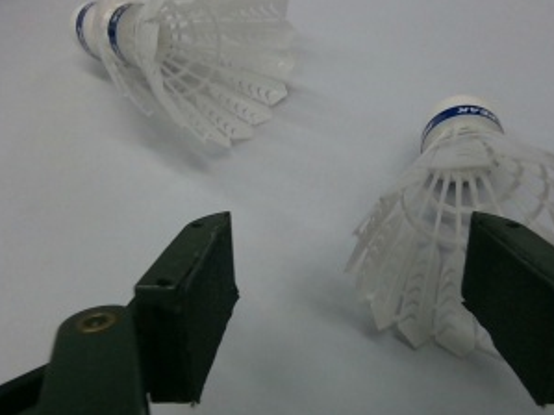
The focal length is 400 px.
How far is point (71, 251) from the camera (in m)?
0.138
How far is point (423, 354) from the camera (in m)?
0.110
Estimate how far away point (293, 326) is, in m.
0.117
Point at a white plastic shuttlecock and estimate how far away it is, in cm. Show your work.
Location: (223, 89)
Opposite edges: (108, 69), (289, 69)
Size in the image = 289 - 108 = 181 px
Actual size: about 7.7 cm
Distance from the camera = focal length * actual size / size in the image = 400 * 7.7 / 181 = 17.0 cm
